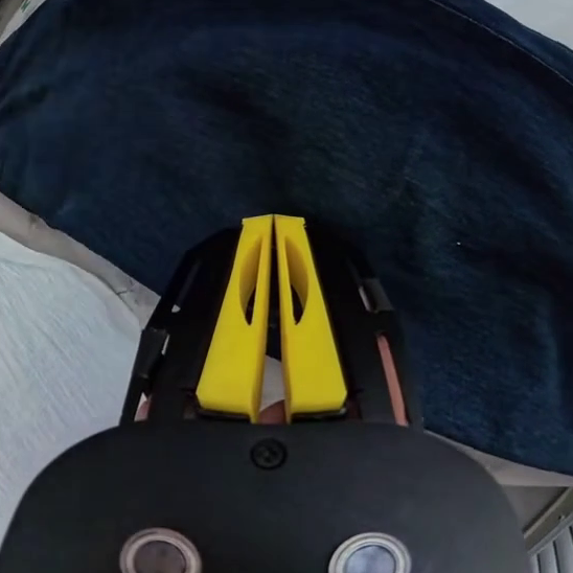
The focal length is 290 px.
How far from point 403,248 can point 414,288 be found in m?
0.024

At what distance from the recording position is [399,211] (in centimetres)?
15.6

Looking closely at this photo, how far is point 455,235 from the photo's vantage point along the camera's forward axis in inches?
5.96

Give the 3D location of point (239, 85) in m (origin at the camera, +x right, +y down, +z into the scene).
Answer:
(-0.028, -0.127, 0.157)

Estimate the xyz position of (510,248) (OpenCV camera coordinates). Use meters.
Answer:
(0.131, -0.015, 0.144)

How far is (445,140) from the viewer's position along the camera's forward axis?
145 mm

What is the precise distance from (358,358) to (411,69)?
16.8 centimetres

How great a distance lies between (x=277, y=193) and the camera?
167mm

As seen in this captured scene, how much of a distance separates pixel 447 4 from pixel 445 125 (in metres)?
0.088

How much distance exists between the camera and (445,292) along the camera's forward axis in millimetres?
158

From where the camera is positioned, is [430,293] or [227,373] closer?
[227,373]

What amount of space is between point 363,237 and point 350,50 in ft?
0.385

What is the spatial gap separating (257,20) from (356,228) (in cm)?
16.2

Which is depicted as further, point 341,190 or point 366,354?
point 341,190

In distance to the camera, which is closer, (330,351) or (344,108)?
(330,351)

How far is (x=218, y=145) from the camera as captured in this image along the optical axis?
16.9cm

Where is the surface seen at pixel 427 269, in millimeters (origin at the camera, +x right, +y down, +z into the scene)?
(80, -7, 159)

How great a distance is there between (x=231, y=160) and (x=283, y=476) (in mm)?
168

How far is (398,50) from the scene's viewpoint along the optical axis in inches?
5.33

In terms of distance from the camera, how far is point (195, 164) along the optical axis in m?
0.169

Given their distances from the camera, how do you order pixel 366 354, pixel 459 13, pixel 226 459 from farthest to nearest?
pixel 459 13 → pixel 366 354 → pixel 226 459

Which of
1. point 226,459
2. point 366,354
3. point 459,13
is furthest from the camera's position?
point 459,13

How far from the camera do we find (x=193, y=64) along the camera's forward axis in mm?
159
